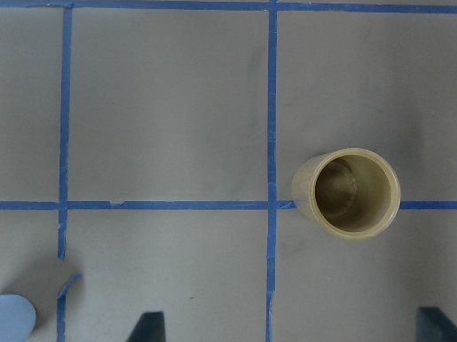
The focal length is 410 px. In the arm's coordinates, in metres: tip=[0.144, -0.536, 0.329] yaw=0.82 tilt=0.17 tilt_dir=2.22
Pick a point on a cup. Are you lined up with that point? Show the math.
Cup: pixel (345, 189)
Spot straight below the gripper: (261, 238)
Gap right in the image ≈ 0.100 m
Gap up in the image ≈ 0.056 m
Image right, in the arm's axes = (cos(yaw), sin(yaw)) = (cos(0.82), sin(0.82)) = (0.682, 0.731)
Image up, in the arm's axes = (-sin(yaw), cos(yaw)) = (-0.731, 0.682)
Move = gap right · image right + gap up · image up = 0.100 · (0.682, 0.731) + 0.056 · (-0.731, 0.682) = (0.027, 0.111) m
New position = tip + move = (0.144, -0.536) + (0.027, 0.111) = (0.171, -0.425) m
Length of the move = √(0.027² + 0.111²) = 0.114 m
Lined up (within 0.02 m)? 0.114 ≥ 0.02, so no
